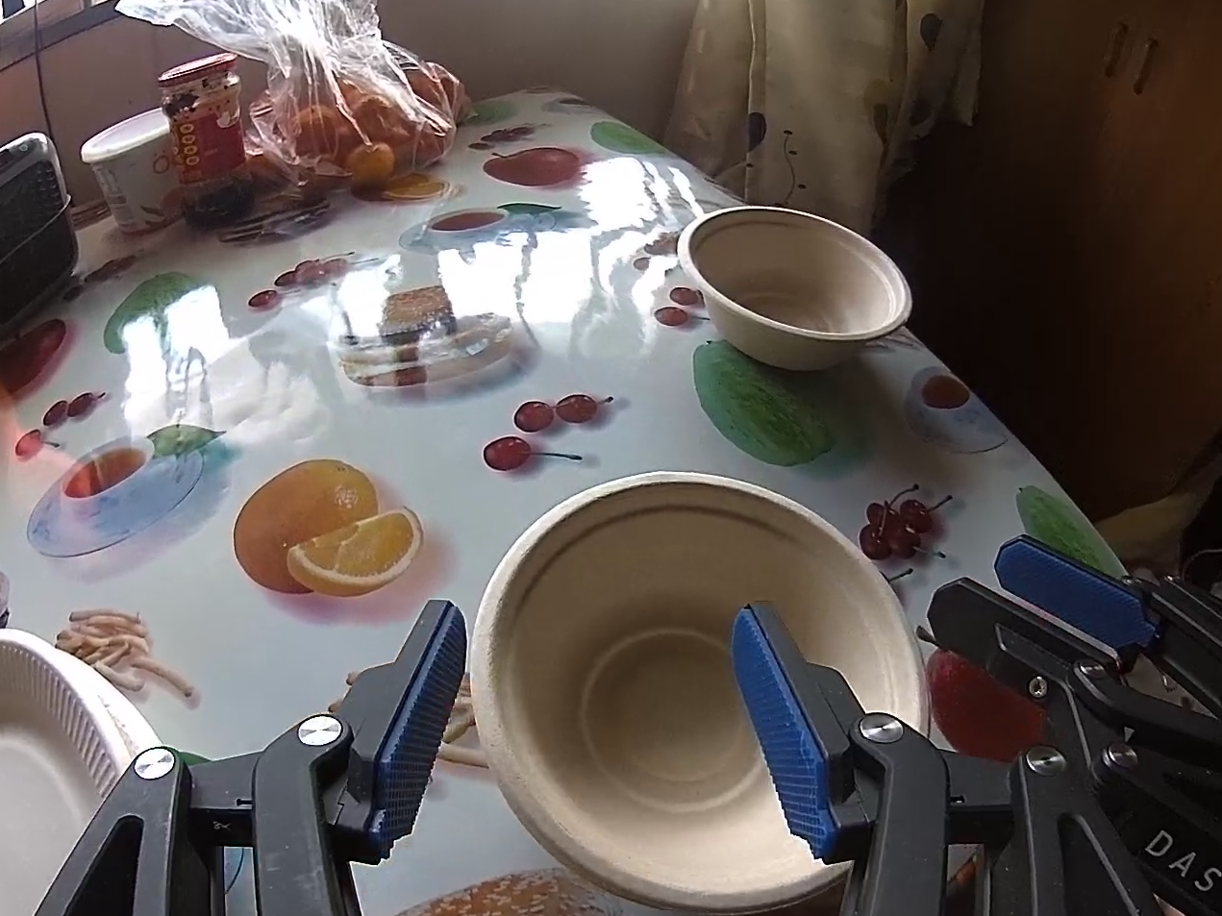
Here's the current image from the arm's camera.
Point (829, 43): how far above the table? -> Its height is 0.146 m.
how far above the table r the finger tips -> The tips are 0.072 m up.
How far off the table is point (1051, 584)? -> Its height is 0.079 m.
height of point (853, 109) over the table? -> It's 0.084 m up.
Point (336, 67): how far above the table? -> Its height is 0.095 m.
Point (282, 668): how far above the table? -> Its height is 0.000 m.
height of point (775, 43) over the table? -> Its height is 0.128 m.
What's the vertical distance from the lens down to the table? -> It's 0.194 m up.
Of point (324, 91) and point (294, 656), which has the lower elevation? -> It's point (294, 656).
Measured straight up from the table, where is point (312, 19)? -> Its height is 0.139 m.
